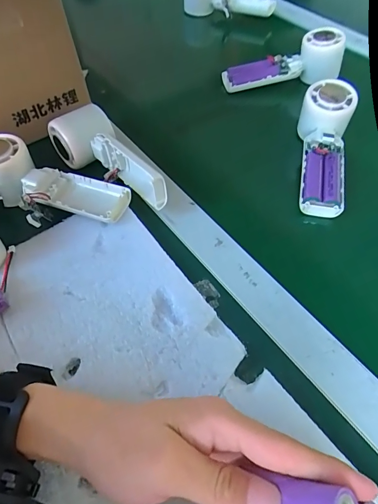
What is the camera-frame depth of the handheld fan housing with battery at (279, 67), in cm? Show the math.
Edges: (222, 79), (344, 48)
Real size across the line of sight ≈ 17.8 cm
Apparent size = sqrt((344 - 222)^2 + (79 - 48)^2) = 126 px
Focal length ≈ 360 px
Depth = focal length * real size / apparent size = 360 * 17.8 / 126 = 50.9 cm
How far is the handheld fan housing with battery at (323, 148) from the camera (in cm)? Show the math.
Edges: (332, 79), (314, 216)
Real size across the line of sight ≈ 15.2 cm
Apparent size = sqrt((332 - 314)^2 + (216 - 79)^2) = 138 px
Depth = focal length * real size / apparent size = 360 * 15.2 / 138 = 39.7 cm
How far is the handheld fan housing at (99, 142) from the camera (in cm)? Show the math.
Edges: (69, 112), (159, 210)
Real size across the line of sight ≈ 14.0 cm
Apparent size = sqrt((159 - 69)^2 + (210 - 112)^2) = 133 px
Depth = focal length * real size / apparent size = 360 * 14.0 / 133 = 37.9 cm
